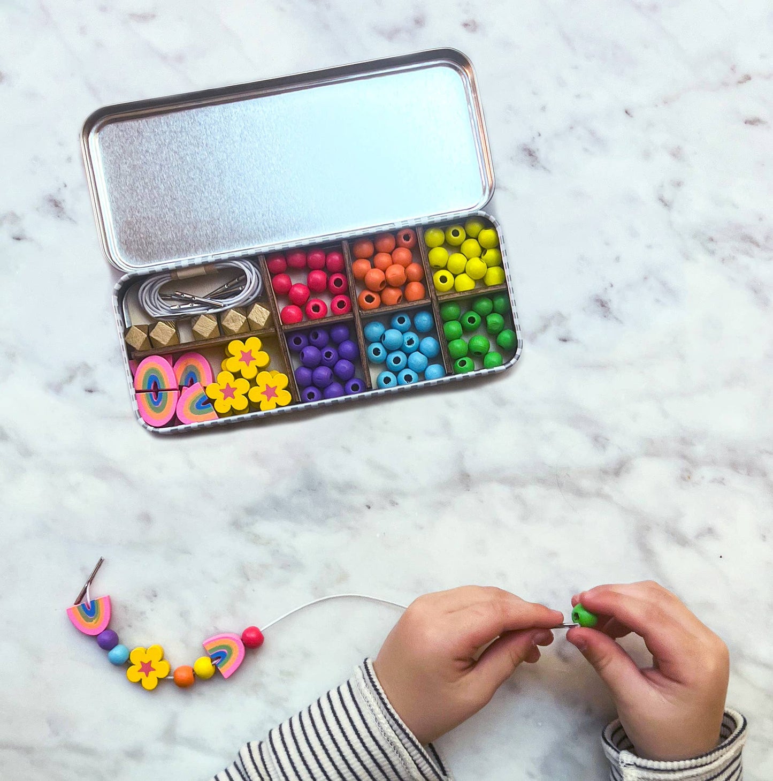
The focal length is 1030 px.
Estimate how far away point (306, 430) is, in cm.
46.6
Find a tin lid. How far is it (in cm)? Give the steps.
Position in the image: (287, 158)
Opposite edges: (93, 193), (484, 124)
Span in pixels = sqrt((484 - 93)^2 + (193 - 124)^2) = 397 px
True span ≈ 18.0 cm
Depth = focal length * true span / span in pixels = 1030 * 18.0 / 397 = 46.7 cm
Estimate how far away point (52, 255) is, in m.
0.467
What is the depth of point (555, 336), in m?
0.467
